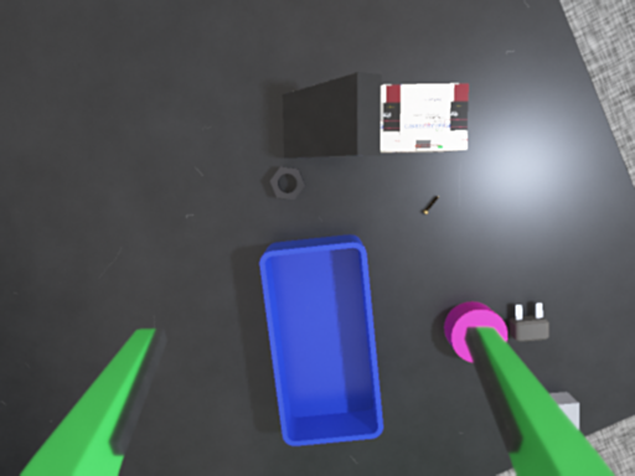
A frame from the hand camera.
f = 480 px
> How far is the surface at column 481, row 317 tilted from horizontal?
1 deg
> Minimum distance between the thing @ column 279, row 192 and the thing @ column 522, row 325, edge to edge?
10.4 in
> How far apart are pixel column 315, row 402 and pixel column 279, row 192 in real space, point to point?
9.6 in
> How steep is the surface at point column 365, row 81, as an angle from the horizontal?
31 deg
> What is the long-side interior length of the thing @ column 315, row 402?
7.9 in
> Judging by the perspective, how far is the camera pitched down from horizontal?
81 deg
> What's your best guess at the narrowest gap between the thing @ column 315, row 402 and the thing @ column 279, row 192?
1.8 in
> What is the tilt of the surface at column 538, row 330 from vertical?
89 deg
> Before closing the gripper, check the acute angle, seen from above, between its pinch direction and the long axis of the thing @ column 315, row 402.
84 deg
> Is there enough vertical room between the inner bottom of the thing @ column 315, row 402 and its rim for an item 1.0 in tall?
yep
